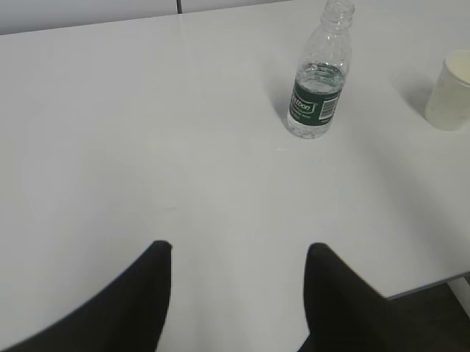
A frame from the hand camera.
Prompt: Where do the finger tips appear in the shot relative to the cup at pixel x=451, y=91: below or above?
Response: below

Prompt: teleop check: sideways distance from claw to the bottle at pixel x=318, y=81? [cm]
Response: right: 8.6 cm

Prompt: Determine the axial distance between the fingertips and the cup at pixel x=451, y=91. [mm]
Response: around 352 mm

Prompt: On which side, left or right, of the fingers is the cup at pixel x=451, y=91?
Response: right

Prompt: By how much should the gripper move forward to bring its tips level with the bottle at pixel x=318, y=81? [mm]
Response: around 312 mm

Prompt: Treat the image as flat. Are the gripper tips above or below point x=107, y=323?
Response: above

